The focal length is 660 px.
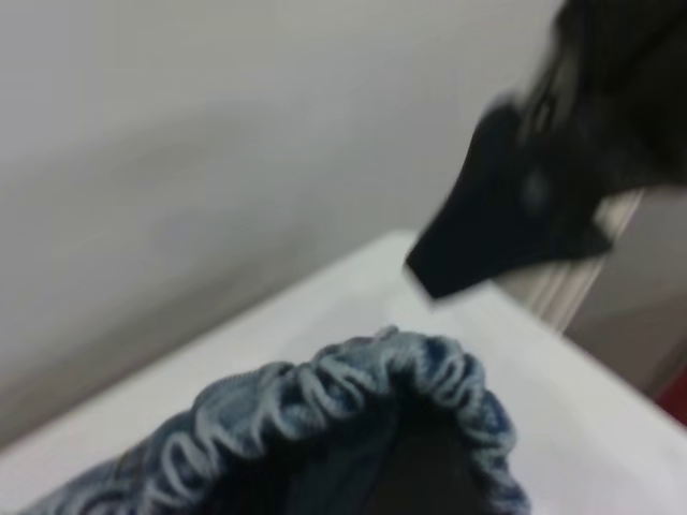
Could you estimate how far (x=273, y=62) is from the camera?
45.0 cm

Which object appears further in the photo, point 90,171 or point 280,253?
point 280,253

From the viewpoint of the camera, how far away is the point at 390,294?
482 mm

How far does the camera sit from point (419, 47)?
573mm

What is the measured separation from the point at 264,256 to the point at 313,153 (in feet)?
0.33

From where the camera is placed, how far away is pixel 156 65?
0.38 m

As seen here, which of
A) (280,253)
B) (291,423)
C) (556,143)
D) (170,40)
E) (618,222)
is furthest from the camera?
(618,222)

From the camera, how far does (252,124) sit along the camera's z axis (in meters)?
0.47

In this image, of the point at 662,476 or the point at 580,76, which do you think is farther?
the point at 662,476

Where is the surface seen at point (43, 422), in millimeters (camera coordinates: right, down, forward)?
(-220, 112, 475)

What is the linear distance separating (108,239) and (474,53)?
0.41 meters

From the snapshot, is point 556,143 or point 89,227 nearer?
point 556,143

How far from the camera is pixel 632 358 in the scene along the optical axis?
1301 millimetres

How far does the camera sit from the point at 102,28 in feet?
1.12

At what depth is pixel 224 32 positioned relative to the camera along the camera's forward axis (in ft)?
1.33

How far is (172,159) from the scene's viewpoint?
1.411 feet

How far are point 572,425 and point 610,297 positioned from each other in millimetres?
861

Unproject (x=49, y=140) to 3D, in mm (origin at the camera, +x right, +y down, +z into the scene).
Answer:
(-161, -67, 356)

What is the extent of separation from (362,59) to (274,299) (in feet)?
0.69

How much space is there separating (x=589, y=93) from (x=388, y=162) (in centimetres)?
43.1

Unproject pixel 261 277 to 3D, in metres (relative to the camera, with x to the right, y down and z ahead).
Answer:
(-0.079, 0.011, 0.585)

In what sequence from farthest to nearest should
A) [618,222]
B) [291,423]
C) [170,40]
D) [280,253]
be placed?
[618,222]
[280,253]
[170,40]
[291,423]

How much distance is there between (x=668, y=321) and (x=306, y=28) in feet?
3.28
